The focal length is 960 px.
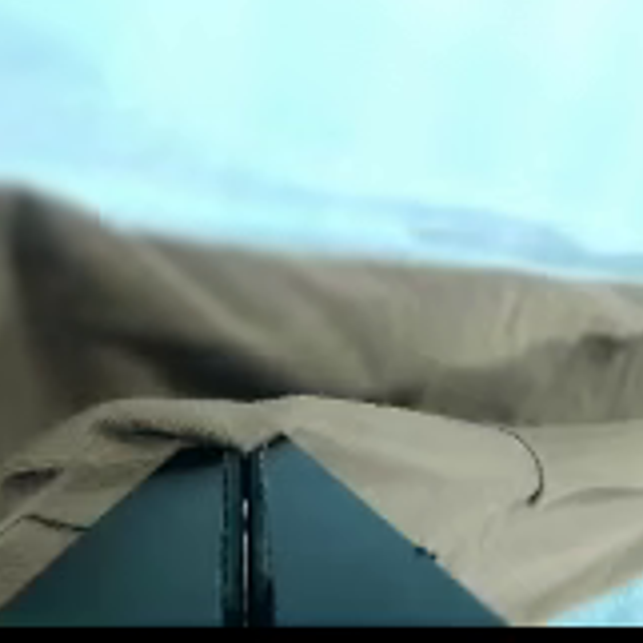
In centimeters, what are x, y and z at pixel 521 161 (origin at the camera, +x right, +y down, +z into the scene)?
(6.7, -5.3, 32.5)

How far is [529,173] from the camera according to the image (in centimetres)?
33.0

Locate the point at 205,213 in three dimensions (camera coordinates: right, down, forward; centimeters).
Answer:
(-2.8, -2.6, 23.1)

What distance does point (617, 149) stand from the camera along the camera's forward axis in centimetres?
37.1

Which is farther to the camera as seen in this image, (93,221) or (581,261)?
(581,261)

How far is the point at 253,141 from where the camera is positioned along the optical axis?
9.22 inches

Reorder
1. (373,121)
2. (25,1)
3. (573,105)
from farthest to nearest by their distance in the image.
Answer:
(573,105) > (373,121) > (25,1)

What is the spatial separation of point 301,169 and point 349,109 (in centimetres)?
2.2

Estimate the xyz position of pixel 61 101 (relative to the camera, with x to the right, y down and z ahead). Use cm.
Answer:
(-5.3, -4.5, 19.2)

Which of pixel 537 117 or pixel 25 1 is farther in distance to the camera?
pixel 537 117

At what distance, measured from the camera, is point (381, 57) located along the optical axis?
0.258 meters

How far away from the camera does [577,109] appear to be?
0.341m

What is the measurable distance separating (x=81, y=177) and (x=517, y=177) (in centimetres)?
17.1

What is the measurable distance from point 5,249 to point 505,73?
6.87 inches

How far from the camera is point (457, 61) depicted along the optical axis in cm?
28.3

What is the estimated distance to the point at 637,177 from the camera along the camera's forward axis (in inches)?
15.30

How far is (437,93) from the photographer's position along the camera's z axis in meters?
0.281

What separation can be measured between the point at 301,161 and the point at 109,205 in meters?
0.060

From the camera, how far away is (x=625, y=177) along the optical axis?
0.381 m

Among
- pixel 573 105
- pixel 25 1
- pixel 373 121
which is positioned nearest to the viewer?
pixel 25 1

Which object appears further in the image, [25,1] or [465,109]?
[465,109]

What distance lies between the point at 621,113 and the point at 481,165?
0.283 feet

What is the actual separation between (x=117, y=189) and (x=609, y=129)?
218 mm
